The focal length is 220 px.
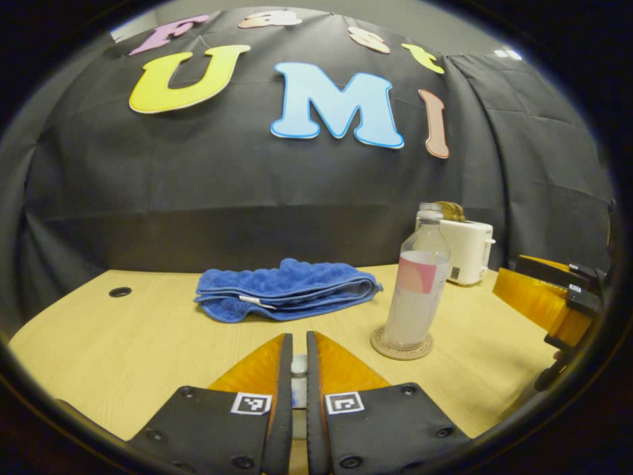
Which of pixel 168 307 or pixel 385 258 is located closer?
pixel 168 307

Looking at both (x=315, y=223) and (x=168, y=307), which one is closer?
(x=168, y=307)

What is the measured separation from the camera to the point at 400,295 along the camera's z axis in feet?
0.753

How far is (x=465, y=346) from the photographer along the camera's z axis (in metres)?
0.221

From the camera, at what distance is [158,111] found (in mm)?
352

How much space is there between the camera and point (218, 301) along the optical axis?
32.5cm

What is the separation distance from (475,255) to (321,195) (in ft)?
1.371

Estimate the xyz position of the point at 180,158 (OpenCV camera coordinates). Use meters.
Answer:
(-0.319, -0.219, 0.411)

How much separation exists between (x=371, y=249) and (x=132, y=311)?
23.81 inches

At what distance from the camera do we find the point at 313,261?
55.8 centimetres

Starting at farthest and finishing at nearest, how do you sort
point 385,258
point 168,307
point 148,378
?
point 385,258 > point 168,307 > point 148,378

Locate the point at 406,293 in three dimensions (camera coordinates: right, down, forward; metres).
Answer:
(0.102, 0.070, 0.221)

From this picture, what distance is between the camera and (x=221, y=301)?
326 millimetres

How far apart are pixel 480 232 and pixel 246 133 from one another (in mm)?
615

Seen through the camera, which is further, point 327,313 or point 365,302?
point 365,302

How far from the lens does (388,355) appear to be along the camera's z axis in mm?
228

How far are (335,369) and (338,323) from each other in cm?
25.3

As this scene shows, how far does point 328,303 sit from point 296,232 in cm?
22.4

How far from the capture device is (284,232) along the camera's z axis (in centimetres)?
51.8

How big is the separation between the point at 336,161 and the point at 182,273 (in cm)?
51.9

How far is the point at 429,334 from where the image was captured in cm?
27.3

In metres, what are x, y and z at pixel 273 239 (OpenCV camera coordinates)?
(-0.104, 0.005, 0.514)

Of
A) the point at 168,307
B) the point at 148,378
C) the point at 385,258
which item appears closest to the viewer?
the point at 148,378
